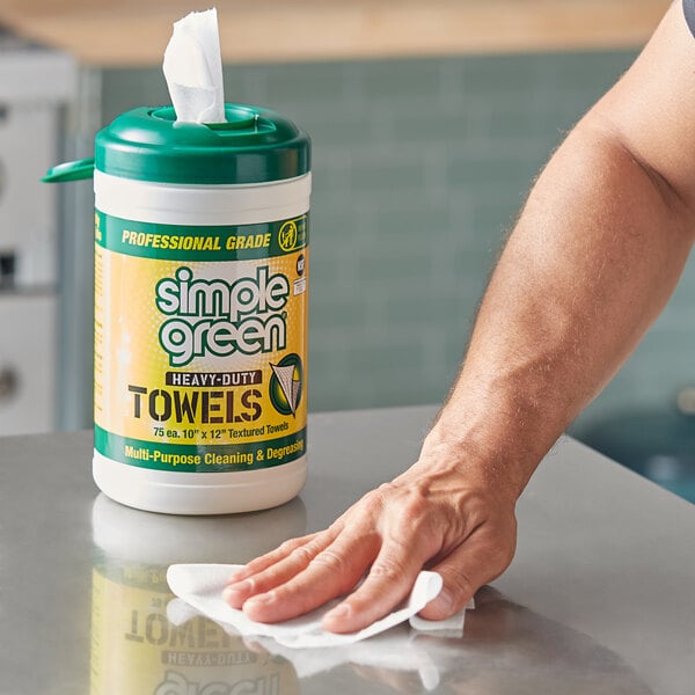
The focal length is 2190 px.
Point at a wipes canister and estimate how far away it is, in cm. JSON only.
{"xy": [200, 309], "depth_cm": 135.7}
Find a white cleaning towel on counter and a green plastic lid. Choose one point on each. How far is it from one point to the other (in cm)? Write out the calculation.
White cleaning towel on counter: pixel (301, 627), depth: about 124.7 cm
Green plastic lid: pixel (197, 148), depth: about 134.4 cm
Difference in the image plane: about 28.9 cm
Depth difference = 134.4 - 124.7 = 9.7 cm
Distance = sqrt(difference in the image plane^2 + depth difference^2) = sqrt(28.9^2 + 9.7^2) = 30.5 cm
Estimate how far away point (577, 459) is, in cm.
156.1
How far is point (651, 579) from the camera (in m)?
1.335
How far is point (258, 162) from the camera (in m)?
1.351
